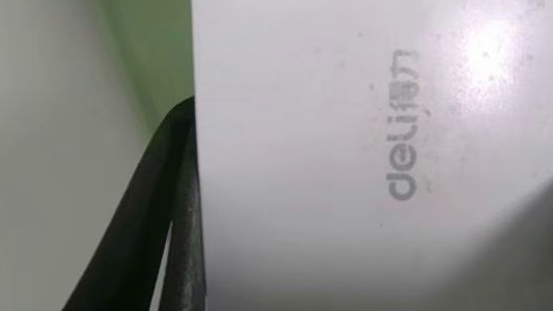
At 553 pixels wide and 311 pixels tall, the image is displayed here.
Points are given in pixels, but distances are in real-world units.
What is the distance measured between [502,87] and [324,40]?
0.030m

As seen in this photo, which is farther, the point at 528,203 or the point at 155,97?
the point at 155,97

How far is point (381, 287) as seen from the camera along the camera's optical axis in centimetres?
11.3

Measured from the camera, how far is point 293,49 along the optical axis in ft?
0.345

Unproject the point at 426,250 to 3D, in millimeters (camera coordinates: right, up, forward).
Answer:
(25, -16, 111)

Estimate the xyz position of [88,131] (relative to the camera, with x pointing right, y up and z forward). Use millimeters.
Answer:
(-59, 8, 216)

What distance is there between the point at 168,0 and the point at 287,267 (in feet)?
0.423

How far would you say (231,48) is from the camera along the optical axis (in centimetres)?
10.5

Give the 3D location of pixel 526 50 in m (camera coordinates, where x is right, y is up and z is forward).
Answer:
(0.040, 0.017, 0.105)

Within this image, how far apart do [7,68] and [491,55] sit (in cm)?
16.5

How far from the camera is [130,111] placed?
216 millimetres

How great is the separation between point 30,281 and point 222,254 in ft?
0.407

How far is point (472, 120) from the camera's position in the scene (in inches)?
4.21

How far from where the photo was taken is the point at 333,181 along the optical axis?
4.30 inches

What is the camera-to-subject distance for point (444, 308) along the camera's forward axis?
0.114 meters

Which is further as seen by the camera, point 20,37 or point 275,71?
point 20,37

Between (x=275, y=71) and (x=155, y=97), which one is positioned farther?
(x=155, y=97)

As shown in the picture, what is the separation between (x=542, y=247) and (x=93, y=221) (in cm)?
14.5

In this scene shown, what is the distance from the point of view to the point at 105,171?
21.6 centimetres

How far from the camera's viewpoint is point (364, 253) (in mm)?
112
